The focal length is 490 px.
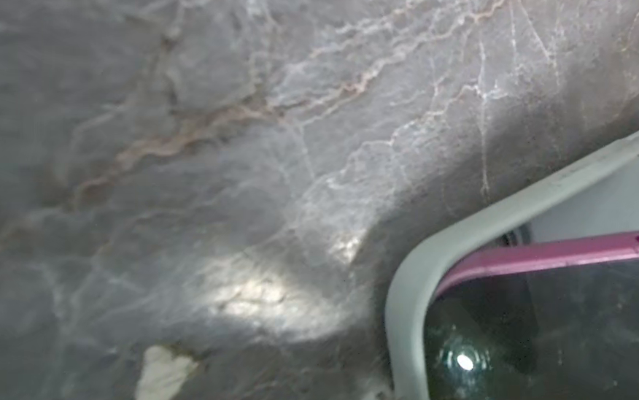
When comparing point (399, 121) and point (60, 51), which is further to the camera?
point (399, 121)

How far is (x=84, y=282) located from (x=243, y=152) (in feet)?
0.083

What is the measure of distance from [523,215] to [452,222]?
16 mm

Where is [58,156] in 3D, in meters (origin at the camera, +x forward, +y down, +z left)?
(0.075, -0.006, 0.031)

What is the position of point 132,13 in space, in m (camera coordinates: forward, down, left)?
(0.073, -0.023, 0.023)

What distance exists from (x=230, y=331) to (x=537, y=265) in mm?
55

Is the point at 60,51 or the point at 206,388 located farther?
the point at 206,388

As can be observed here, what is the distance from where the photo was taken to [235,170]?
0.085m

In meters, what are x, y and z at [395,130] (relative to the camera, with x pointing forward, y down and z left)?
(0.096, -0.013, -0.015)

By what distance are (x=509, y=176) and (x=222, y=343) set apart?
0.229ft

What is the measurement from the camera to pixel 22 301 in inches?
3.08

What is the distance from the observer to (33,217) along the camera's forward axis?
76mm

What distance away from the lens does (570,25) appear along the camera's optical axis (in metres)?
0.110

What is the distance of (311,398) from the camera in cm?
10.3

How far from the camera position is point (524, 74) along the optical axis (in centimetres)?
10.7

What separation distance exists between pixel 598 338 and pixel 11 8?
0.349 ft

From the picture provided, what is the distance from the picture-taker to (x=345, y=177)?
94 mm

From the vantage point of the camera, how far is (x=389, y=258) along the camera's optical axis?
0.338ft

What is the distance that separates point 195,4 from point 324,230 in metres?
0.041

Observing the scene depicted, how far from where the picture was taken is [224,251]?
0.088 m
